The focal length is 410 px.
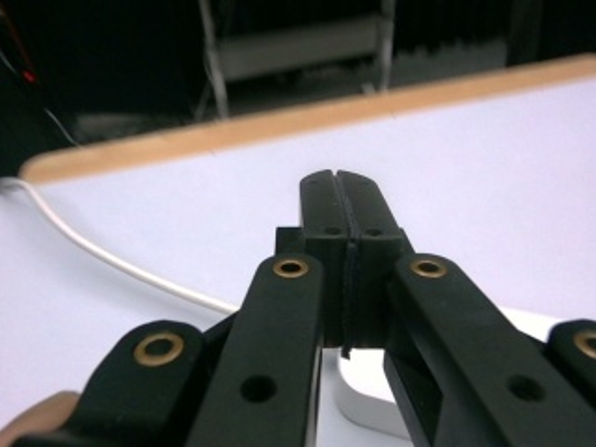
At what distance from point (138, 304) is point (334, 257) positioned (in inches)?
8.74

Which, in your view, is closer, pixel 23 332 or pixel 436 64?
pixel 23 332

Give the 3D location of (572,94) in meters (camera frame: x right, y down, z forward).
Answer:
(0.336, -0.159, 0.485)

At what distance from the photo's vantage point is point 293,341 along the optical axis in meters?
0.06

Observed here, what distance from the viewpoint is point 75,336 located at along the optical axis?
0.828 feet

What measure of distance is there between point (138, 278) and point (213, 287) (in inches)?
1.89

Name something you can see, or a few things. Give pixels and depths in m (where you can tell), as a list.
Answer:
- strip [362,395]: 0.184 m
- cable [95,252]

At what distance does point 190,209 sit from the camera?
0.35 metres

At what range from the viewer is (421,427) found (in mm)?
66

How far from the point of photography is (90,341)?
0.815 ft

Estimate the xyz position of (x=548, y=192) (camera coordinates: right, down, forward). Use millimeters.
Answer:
(212, -26, 336)

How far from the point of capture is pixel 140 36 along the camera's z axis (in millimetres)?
1770

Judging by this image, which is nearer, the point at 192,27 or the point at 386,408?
the point at 386,408

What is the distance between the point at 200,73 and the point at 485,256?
1.93 metres

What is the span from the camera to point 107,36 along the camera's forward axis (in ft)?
5.73

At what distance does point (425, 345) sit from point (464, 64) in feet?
9.04

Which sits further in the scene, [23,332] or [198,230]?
[198,230]

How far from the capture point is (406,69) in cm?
242.3
